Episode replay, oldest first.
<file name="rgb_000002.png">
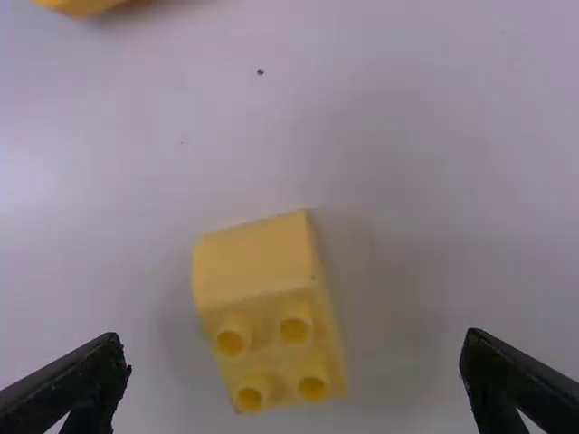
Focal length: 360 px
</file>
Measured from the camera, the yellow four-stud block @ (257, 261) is 88 mm away.
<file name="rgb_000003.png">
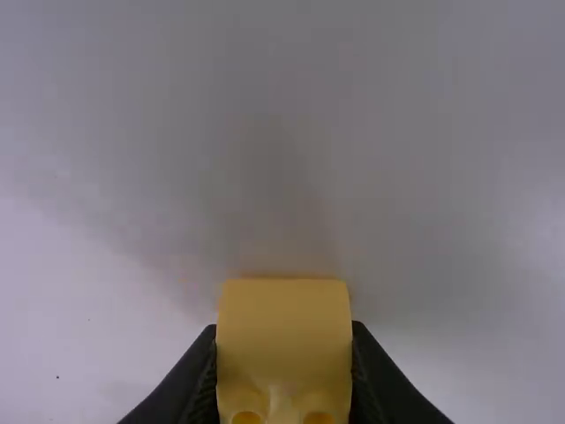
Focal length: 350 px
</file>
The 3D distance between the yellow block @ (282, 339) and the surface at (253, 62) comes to 61 mm.
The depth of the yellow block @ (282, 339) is 82 mm.
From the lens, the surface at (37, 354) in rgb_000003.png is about 150 mm away.
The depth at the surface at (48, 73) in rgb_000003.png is 73 mm.
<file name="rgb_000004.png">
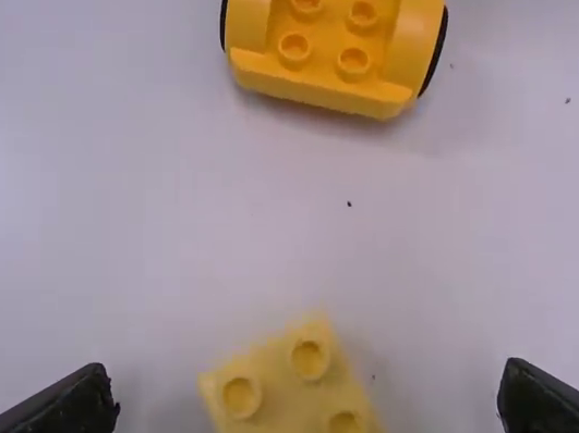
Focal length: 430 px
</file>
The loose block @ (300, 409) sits 91 mm from the camera.
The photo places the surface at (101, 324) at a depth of 116 mm.
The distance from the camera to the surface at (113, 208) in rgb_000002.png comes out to 110 mm.
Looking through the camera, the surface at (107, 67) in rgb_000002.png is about 100 mm away.
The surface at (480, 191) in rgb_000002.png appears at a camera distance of 98 mm.
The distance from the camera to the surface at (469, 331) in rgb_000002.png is 91 mm.
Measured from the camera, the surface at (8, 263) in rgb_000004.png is 120 mm away.
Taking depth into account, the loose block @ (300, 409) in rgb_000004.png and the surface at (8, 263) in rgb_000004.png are 90 mm apart.
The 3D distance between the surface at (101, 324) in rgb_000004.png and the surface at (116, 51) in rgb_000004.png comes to 88 mm.
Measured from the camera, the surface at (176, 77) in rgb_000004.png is 140 mm away.
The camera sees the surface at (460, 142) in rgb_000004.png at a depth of 136 mm.
